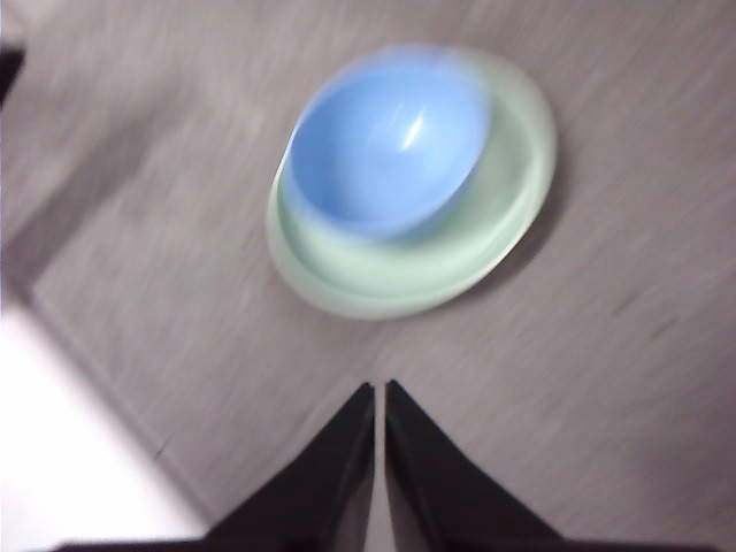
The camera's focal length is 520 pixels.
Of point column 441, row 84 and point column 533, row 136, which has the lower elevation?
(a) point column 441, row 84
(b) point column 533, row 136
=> (b)
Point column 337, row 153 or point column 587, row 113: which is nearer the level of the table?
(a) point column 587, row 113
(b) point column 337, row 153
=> (a)
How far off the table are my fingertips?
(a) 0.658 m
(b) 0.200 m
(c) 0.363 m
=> (b)
